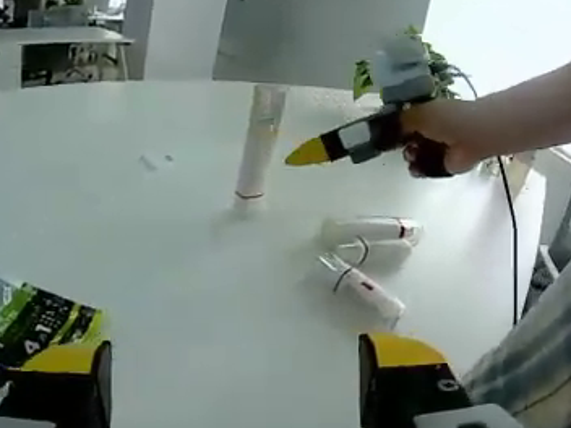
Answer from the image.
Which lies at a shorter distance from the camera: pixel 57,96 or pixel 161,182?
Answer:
Pixel 161,182 sits closer.
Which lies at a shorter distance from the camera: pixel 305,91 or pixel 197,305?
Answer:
Pixel 197,305 sits closer.
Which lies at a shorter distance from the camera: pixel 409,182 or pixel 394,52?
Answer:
Pixel 394,52 sits closer.
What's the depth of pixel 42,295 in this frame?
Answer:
Its depth is about 0.258 m.
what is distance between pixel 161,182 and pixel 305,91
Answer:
Roughly 1.067 m in a straight line.
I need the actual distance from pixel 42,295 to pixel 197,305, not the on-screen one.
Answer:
I get 0.153 m.
